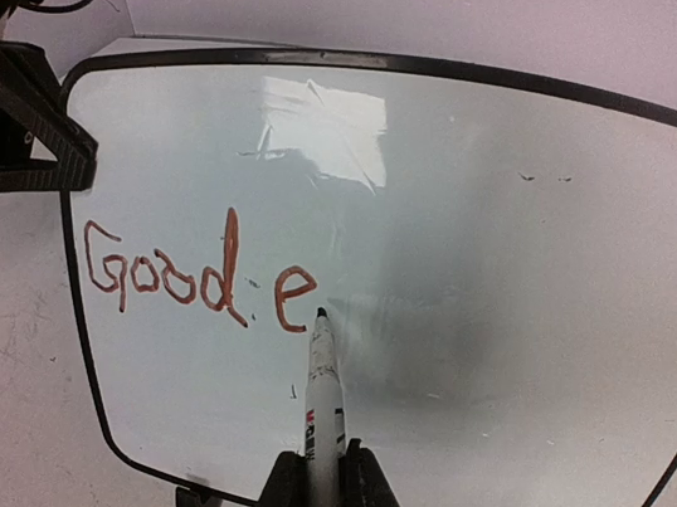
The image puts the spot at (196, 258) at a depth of 0.156 m.
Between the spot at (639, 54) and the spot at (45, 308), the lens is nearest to the spot at (45, 308).
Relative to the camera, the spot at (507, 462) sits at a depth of 0.163 m.
